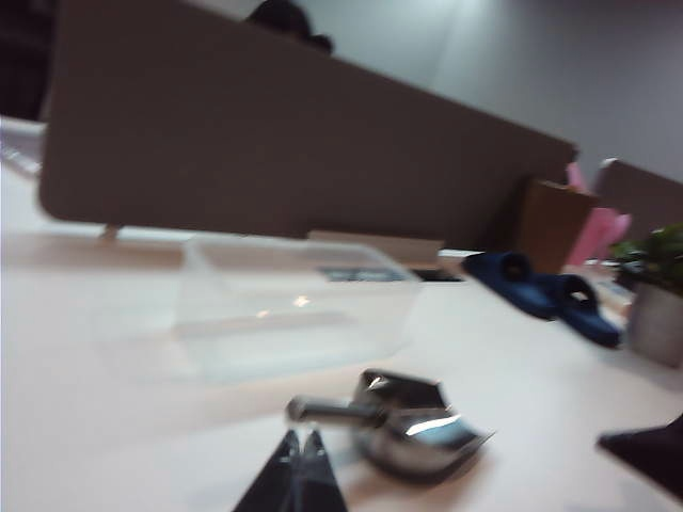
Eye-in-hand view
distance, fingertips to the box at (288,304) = 26 cm
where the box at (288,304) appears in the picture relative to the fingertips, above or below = above
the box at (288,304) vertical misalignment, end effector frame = down: 8 cm
